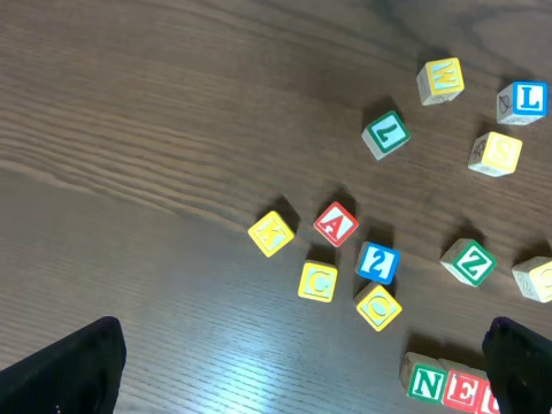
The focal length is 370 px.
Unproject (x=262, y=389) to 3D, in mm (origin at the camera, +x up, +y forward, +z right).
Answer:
(-171, 351, -12)

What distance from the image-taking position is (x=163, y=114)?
0.374 metres

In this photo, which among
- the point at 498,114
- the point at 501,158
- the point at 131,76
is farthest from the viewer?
the point at 131,76

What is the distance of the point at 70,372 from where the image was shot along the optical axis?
0.254 ft

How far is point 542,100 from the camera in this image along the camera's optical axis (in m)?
0.312

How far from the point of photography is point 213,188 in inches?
14.39

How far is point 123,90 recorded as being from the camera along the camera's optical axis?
1.245 feet

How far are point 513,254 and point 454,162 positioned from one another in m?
0.103

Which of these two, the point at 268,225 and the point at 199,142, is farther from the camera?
the point at 199,142

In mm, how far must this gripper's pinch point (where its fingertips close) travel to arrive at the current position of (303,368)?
280

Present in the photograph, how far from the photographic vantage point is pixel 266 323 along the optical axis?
0.354m

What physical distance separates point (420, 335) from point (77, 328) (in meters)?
0.327

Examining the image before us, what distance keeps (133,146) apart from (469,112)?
328mm

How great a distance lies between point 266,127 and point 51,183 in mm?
219

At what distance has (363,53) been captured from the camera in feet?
1.180

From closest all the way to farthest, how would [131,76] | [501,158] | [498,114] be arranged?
[501,158] → [498,114] → [131,76]

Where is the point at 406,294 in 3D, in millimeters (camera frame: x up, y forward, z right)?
(-83, 343, 123)

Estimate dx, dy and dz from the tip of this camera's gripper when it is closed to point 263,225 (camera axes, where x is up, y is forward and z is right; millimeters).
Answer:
(17, 233, -15)

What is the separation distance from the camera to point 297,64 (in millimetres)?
365

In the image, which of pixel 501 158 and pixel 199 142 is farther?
pixel 199 142

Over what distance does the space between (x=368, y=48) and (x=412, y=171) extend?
0.128 meters

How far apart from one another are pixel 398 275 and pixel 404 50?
0.218 meters

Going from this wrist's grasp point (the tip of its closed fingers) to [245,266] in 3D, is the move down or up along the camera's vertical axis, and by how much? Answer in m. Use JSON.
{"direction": "down", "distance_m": 0.023}

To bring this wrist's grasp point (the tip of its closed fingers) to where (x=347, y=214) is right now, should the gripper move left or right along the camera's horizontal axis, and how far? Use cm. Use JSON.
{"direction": "right", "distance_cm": 5.7}

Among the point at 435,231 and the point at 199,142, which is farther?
the point at 199,142

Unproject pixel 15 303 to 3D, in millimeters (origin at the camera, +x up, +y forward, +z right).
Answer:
(-93, 377, -252)

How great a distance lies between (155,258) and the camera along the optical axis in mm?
367
